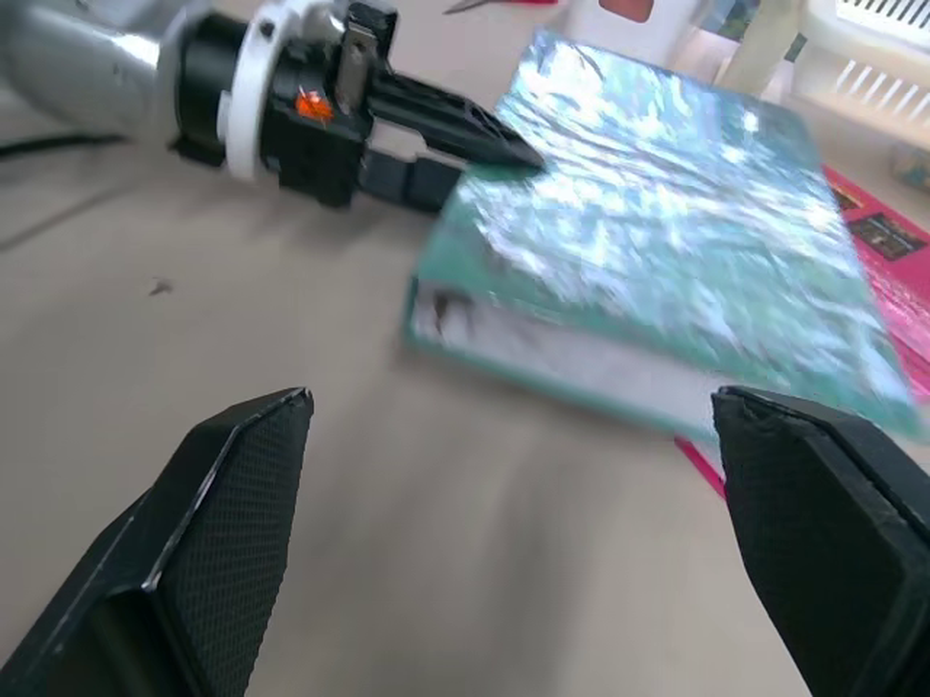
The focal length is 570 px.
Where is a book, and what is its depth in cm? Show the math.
Location: (683, 234)
Opposite edges: (460, 183), (882, 321)
Apparent size = √((882 - 460)² + (321 - 183)²) = 444 px
Real size ≈ 15.4 cm
Distance = focal length · real size / apparent size = 570 · 15.4 / 444 = 19.8 cm
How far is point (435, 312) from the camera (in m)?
0.176
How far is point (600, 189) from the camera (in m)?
0.222
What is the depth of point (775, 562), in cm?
8.0
